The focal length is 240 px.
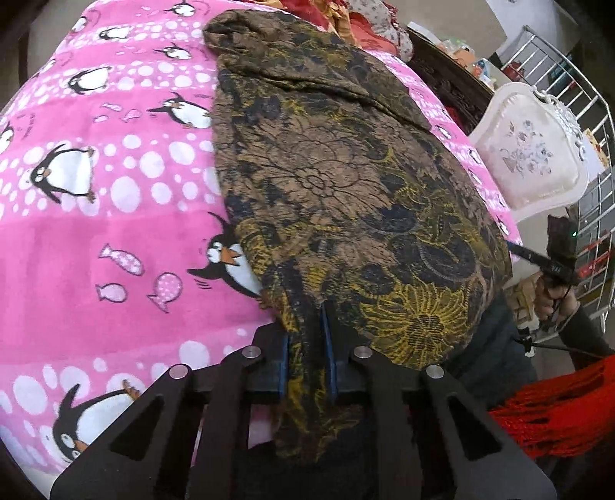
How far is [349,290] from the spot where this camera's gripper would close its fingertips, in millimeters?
34

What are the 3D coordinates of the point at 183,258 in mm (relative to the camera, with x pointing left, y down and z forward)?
(62, 3, 112)

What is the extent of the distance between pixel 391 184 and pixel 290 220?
4.95 inches

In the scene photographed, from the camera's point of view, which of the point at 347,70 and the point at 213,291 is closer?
the point at 213,291

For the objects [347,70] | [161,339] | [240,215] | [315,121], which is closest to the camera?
[161,339]

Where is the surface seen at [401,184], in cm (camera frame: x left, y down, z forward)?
(-10.1, -7.1, 22.7)

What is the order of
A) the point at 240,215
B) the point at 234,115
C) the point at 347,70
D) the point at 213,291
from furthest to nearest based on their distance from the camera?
1. the point at 347,70
2. the point at 234,115
3. the point at 240,215
4. the point at 213,291

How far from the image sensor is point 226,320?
111mm

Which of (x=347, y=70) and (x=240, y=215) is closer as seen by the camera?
(x=240, y=215)

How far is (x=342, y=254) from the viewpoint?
0.511ft

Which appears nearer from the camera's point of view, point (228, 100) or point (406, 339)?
point (406, 339)

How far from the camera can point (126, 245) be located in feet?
0.32

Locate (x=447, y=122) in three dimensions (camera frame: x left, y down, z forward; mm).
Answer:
(-386, -349, 485)

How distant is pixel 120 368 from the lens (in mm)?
73

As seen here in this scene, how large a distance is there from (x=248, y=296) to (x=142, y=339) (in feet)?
0.20

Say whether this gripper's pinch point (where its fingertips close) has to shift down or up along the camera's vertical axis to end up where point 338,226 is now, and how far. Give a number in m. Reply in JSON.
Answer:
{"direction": "up", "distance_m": 0.053}

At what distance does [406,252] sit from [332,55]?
14.46 inches

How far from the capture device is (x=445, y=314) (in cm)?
15.9

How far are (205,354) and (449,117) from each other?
28.78 inches

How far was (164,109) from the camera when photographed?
143 millimetres

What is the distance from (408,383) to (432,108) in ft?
2.19

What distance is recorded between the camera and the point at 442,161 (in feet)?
1.09

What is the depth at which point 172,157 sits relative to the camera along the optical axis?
132 mm

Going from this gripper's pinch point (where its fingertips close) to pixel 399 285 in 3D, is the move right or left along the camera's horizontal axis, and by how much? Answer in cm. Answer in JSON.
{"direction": "right", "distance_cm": 6.8}

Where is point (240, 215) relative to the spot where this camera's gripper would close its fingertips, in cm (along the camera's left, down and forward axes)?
(3.8, -5.7, 0.7)

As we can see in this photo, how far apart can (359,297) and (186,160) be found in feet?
0.47

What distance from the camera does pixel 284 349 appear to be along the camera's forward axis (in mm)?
85
